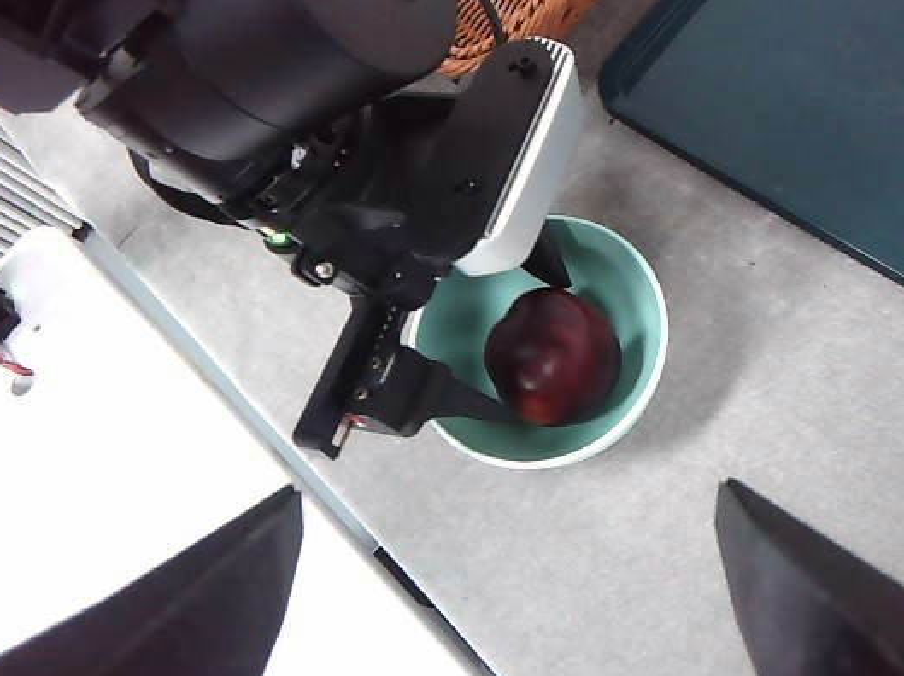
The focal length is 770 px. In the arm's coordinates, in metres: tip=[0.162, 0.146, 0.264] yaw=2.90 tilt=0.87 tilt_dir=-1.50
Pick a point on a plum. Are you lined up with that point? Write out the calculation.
Plum: at (551, 355)
Spot straight below the gripper: (697, 625)
Error right in the image ≈ -0.042 m
Error up in the image ≈ 0.101 m
Image right, in the arm's axes = (cos(yaw), sin(yaw)) = (cos(2.90), sin(2.90)) = (-0.971, 0.239)
Image up, in the arm's axes = (-sin(yaw), cos(yaw)) = (-0.239, -0.971)
Move = error right · image right + error up · image up = -0.042 · (-0.971, 0.239) + 0.101 · (-0.239, -0.971) = (0.017, -0.108) m
New position = tip + move = (0.162, 0.146) + (0.017, -0.108) = (0.179, 0.038) m
Length of the move = √(0.017² + (-0.108)²) = 0.109 m
Lined up (within 0.02 m)? 0.109 ≥ 0.02, so no
